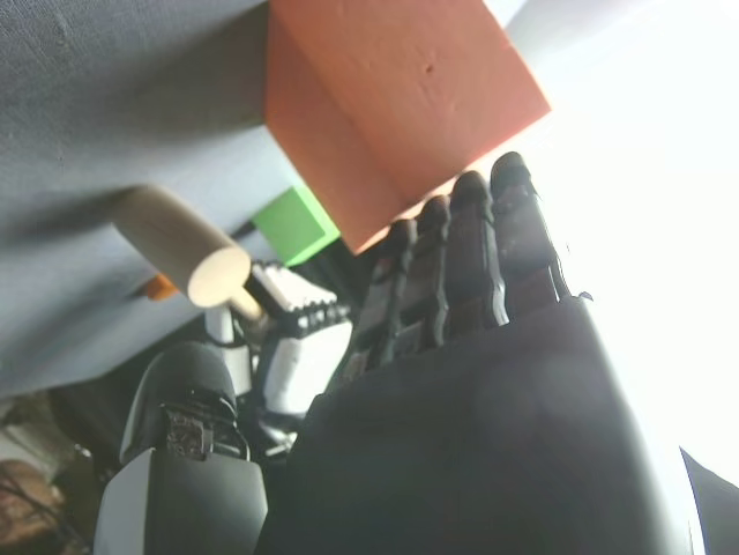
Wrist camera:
Q1. Who's farther from the camera here, the surface at (x=273, y=224) or the surface at (x=542, y=102)?
A1. The surface at (x=273, y=224)

Q2. Find the depth of the surface at (x=495, y=71).
A2. Roughly 6.7 inches

Q3. Estimate the true distance between the surface at (x=495, y=71) and the surface at (x=198, y=335).
A3. Roughly 32.1 inches

Q4. What's the straight distance from the surface at (x=157, y=231) over to the surface at (x=273, y=224)?
A4. Roughly 8.4 inches

Q5. Can you tell me which is farther away, the surface at (x=198, y=335) or the surface at (x=135, y=194)?
A5. The surface at (x=198, y=335)

Q6. Determine the distance from the surface at (x=419, y=38) to the surface at (x=542, y=102).
A6. Roughly 2.4 inches

